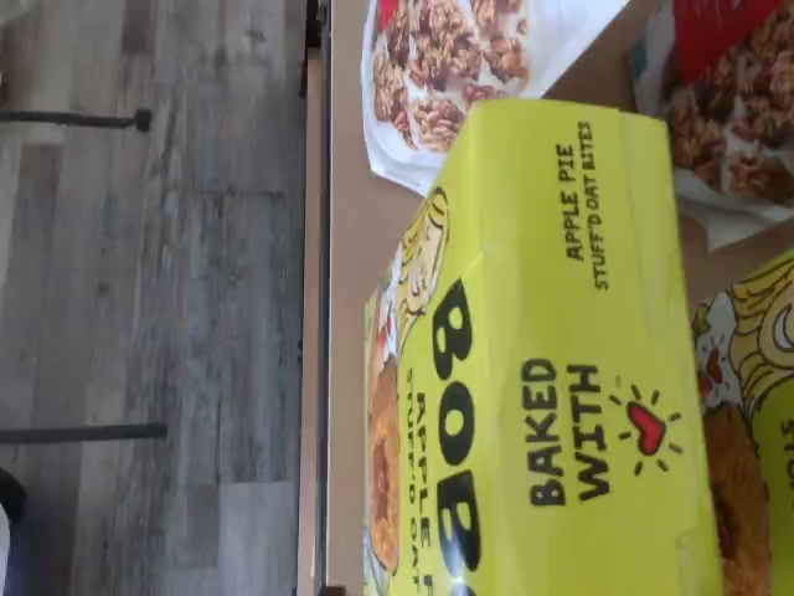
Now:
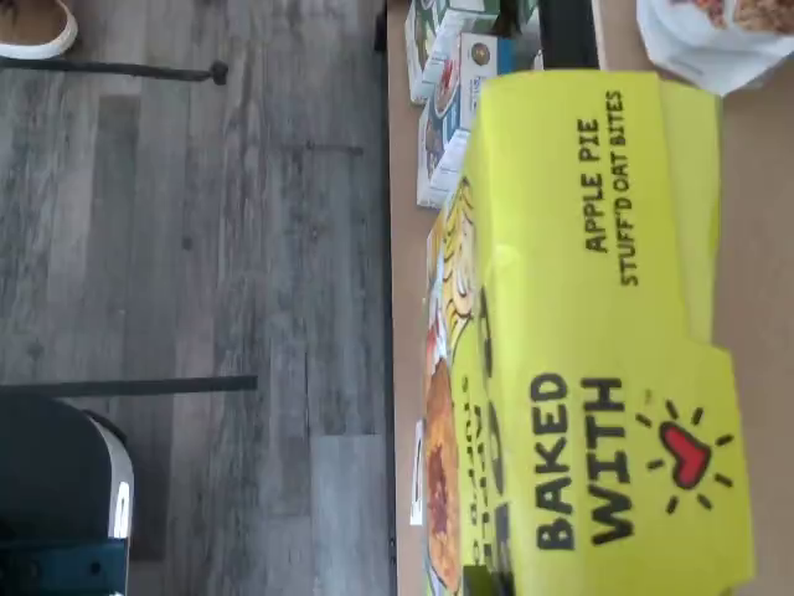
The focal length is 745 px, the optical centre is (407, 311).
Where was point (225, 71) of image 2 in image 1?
[148, 118]
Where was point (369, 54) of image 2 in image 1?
[294, 100]
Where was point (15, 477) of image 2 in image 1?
out of view
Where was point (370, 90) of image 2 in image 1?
[294, 135]
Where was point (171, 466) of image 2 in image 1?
[77, 515]
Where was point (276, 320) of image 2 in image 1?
[189, 366]
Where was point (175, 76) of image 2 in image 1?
[98, 124]
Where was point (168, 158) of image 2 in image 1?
[87, 205]
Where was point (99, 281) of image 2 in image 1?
[13, 329]
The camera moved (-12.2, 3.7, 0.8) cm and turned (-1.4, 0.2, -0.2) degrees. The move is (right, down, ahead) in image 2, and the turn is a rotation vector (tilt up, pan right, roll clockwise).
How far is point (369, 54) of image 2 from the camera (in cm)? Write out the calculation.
Same point in image 1: (294, 100)
Lens distortion: small
Without the rotation = (294, 100) rotated by (1.4, -0.2, 0.2) degrees = (291, 80)
Parallax in x = 291 - 369 = -78 px
Pixels from centre = 291 - 407 = -116 px
Depth = (focal length * move right - pixels from centre * move ahead) / parallax = (745 * (-12.2) - (-116) * 0.8) / (-78) = (-9089 - (-92.8)) / (-78) = -8996.2 / (-78) = 115.3 cm
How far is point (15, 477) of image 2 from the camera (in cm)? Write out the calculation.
Same point in image 1: out of view, so can't triangulate
Depth by eye: about 59.2 cm
